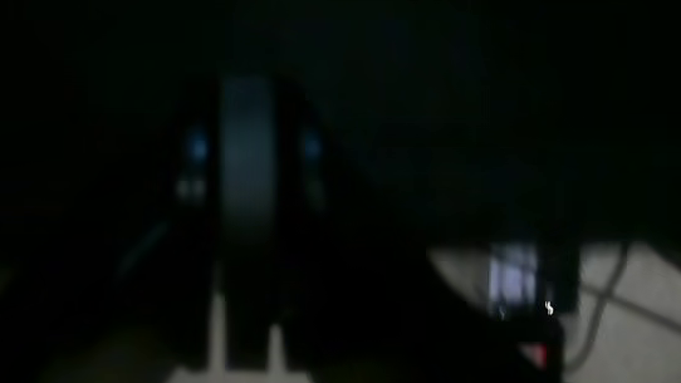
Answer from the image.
(1) Checking: how far is point column 491, row 168 from my camera right now? Roughly is fine. Use a full sentence.
Solution: Relative to the camera, point column 491, row 168 sits at a depth of 16 cm.
(2) how far between point column 425, row 168 and point column 542, row 55
Roughly is fine. Use a full sentence.
Solution: Measured in 3D, the distance from point column 425, row 168 to point column 542, row 55 is 3 cm.
(3) Tell me the distance between the camera and point column 339, row 14. Roughly is fine. Use a full sentence.
Solution: Point column 339, row 14 sits 14 cm from the camera.
(4) Where along the depth axis is point column 542, row 55, counting from the camera? Roughly is fine. Use a full sentence.
Solution: The z-distance from the camera to point column 542, row 55 is 15 cm.
(5) Estimate how far point column 339, row 14 lies from point column 617, row 142 in the physical scene. Roughly is fine. Use a full sentence.
Solution: The distance separating point column 617, row 142 and point column 339, row 14 is roughly 7 cm.
(6) Tell me if point column 617, row 142 is nearer to the camera than 8 cm. Write 1 for yes and 0 for no.
Solution: 0
(7) Give the 3D distance separating point column 578, row 145 and point column 491, row 168. Roughly is fine. Use a full sentence.
Solution: The straight-line distance between point column 578, row 145 and point column 491, row 168 is 2 cm.
